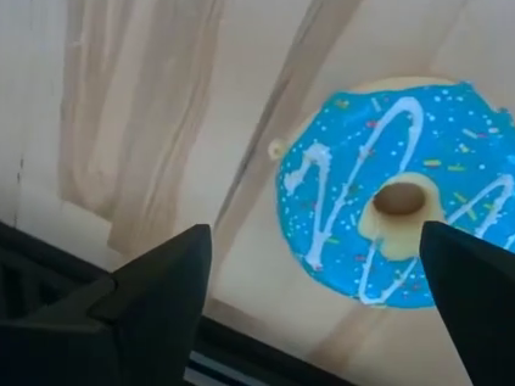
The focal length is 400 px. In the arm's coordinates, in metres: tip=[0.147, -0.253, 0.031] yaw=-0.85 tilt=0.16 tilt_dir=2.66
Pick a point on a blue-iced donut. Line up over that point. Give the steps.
Blue-iced donut: at (447, 141)
Spot straight below the gripper: (324, 210)
Error right in the image ≈ 0.033 m
Error up in the image ≈ 0.026 m
Image right, in the arm's axes = (cos(yaw), sin(yaw)) = (cos(-0.85), sin(-0.85)) = (0.660, -0.751)
Image up, in the arm's axes = (-sin(yaw), cos(yaw)) = (0.751, 0.660)
Move = error right × image right + error up × image up = 0.033 × (0.660, -0.751) + 0.026 × (0.751, 0.660) = (0.041, -0.008) m
Target = tip + move = (0.147, -0.253) + (0.041, -0.008) = (0.188, -0.261) m
Distance to move = √(0.041² + (-0.008)²) = 0.042 m
Already lined up (within 0.02 m)? 0.042 ≥ 0.02, so no
